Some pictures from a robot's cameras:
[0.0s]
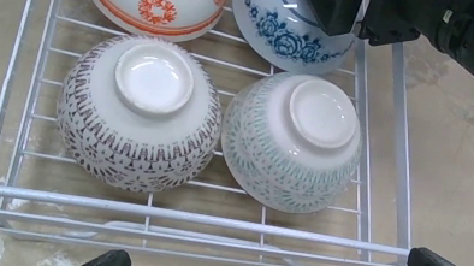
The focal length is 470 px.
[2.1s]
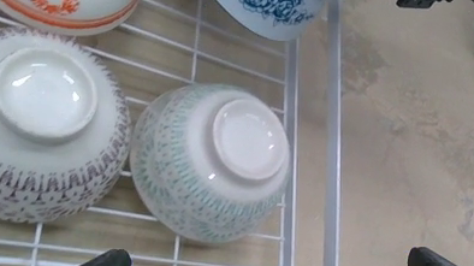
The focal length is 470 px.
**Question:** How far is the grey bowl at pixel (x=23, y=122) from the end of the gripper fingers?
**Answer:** approximately 15.0 centimeters

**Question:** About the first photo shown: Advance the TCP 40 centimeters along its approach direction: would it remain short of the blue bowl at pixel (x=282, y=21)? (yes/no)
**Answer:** no

